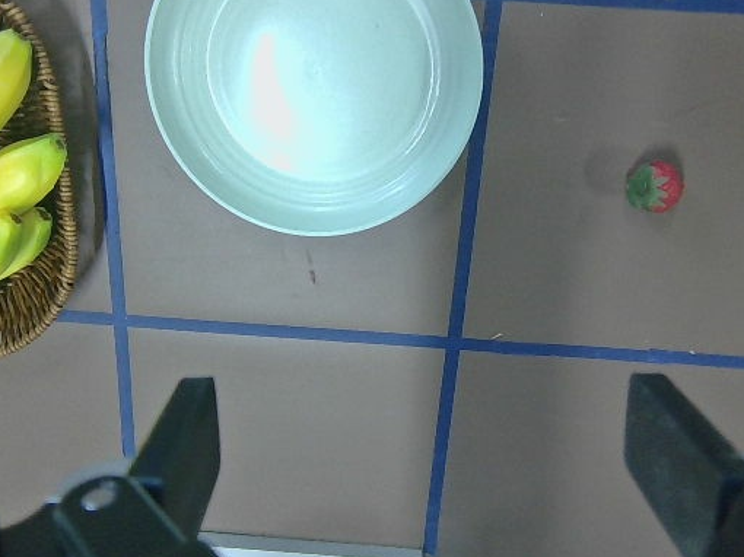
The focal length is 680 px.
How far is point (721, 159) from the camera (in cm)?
42.9
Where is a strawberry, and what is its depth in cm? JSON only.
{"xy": [654, 185], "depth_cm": 40.7}
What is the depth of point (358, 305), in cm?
47.3
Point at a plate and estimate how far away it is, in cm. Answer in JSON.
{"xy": [312, 57], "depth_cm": 41.0}
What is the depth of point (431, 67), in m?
0.406
